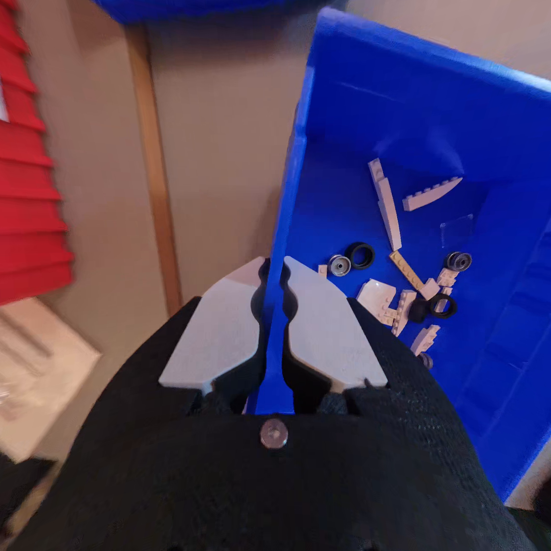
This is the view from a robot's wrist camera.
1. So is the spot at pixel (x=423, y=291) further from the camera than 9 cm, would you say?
Yes.
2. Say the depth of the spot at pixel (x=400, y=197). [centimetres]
The camera is 19.9 cm from the spot at pixel (x=400, y=197).
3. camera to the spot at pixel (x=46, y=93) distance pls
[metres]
Depth: 0.217 m.
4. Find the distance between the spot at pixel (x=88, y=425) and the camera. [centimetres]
Depth: 5.4 cm.
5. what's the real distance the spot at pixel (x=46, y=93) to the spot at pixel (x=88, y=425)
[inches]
About 12.3 in, straight-line.
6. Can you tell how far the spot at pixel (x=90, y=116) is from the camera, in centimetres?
It's 21.7 cm away.
